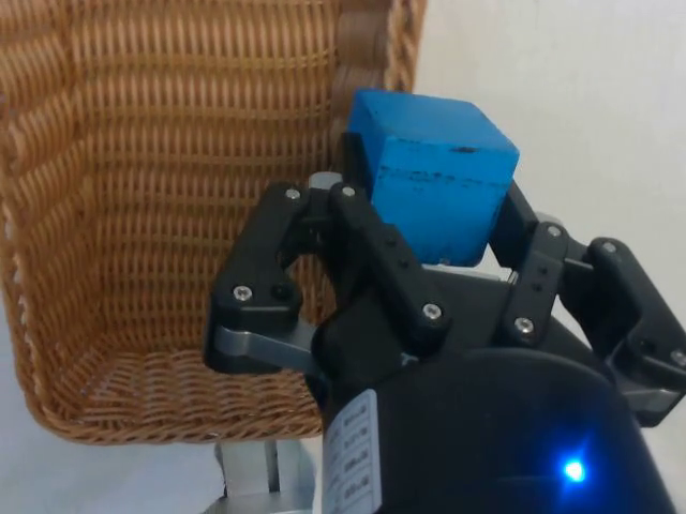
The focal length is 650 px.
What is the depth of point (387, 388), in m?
0.120
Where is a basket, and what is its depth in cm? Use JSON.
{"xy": [153, 115], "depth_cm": 32.6}
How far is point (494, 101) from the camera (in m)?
0.364
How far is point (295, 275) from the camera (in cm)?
38.7
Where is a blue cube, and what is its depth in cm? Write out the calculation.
Location: (442, 161)
Endpoints: (370, 172), (507, 190)
Size in the image = √((507 - 370)² + (190 - 172)²) = 138 px
Actual size ≈ 4.5 cm
Distance from the camera = focal length × actual size / size in the image = 650 × 4.5 / 138 = 21.2 cm
